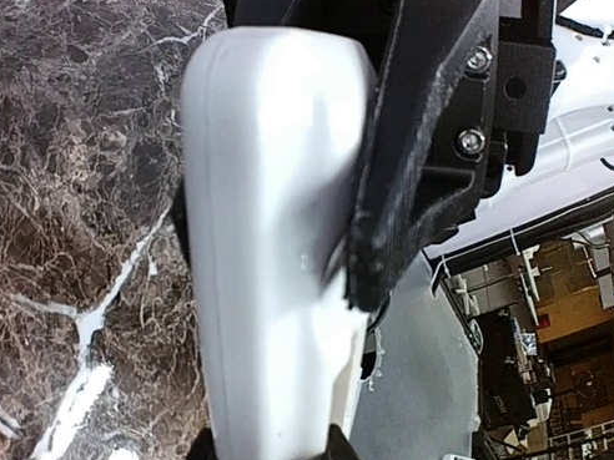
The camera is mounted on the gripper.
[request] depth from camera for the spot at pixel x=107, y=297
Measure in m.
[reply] It's about 0.208m away.
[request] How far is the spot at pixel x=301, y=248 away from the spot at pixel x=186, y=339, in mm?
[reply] It comes to 210mm.
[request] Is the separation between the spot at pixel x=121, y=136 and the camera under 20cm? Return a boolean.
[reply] False
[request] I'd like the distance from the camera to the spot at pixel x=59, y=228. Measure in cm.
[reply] The camera is 19.6cm from the spot at pixel x=59, y=228.
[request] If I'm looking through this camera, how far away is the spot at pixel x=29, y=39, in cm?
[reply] The depth is 20.8cm.
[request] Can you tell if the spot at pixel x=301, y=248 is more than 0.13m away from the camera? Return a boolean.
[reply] False
